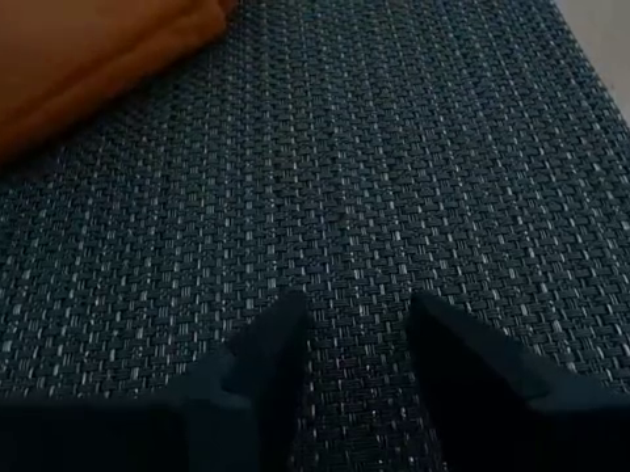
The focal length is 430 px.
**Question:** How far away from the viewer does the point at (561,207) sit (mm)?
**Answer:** 121

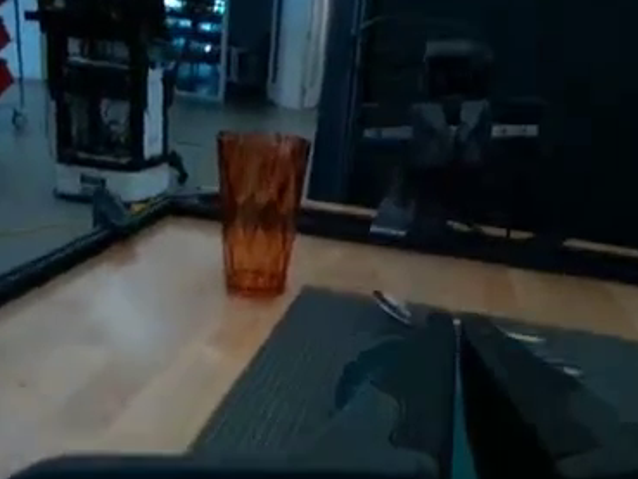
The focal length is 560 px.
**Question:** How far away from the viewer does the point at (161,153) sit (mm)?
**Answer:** 3377

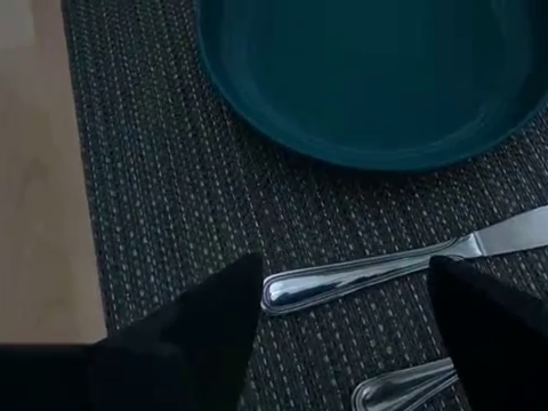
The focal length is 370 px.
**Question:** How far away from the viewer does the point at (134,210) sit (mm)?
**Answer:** 219

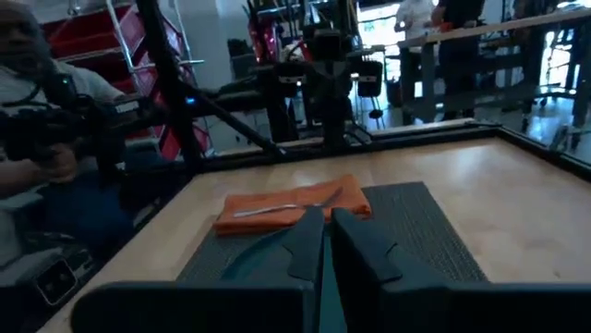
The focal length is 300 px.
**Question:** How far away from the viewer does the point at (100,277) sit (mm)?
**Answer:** 423

